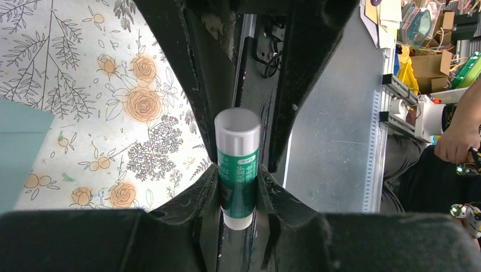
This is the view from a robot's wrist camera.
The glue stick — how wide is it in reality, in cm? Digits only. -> 1.8
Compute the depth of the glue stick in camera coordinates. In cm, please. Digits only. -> 10.1
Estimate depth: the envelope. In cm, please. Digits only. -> 21.7
